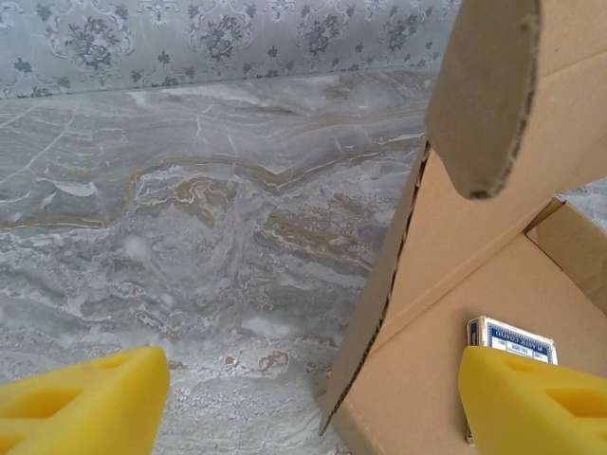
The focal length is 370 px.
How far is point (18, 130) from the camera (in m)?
0.298
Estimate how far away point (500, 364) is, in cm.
7.8
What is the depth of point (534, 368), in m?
0.076
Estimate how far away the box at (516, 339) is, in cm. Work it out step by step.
True size ≈ 7.2 cm
Edges: (467, 328), (555, 348)
Size in the image = √((555 - 467)² + (348 - 328)²) = 90 px
Distance = focal length × true size / size in the image = 370 × 7.2 / 90 = 29.6 cm
